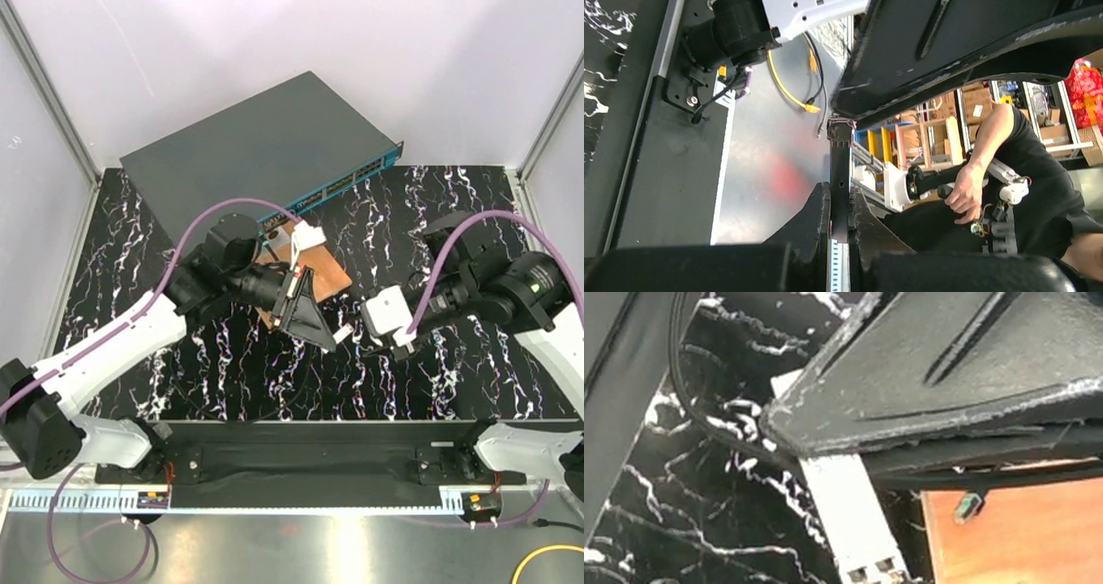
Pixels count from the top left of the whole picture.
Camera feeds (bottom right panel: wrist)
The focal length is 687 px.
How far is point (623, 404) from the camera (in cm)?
45.5
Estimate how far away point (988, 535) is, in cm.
52.5
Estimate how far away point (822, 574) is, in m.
0.490
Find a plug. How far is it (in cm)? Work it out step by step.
Location: (851, 521)
Endpoints: (825, 534), (882, 513)
Apparent size = sqrt((882 - 825)**2 + (534 - 513)**2) = 61 px
True size ~ 1.4 cm
Distance = focal length * true size / apparent size = 687 * 1.4 / 61 = 15.8 cm
